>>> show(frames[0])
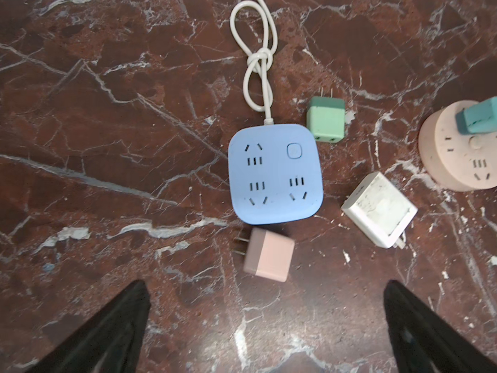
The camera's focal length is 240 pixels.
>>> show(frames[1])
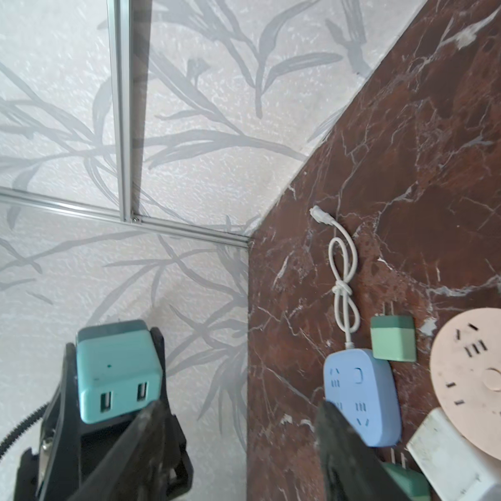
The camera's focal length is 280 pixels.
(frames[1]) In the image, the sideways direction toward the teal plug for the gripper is left.
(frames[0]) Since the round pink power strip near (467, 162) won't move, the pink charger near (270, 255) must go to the right in the image to meet it.
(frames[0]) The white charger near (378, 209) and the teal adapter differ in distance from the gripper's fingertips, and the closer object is the white charger.
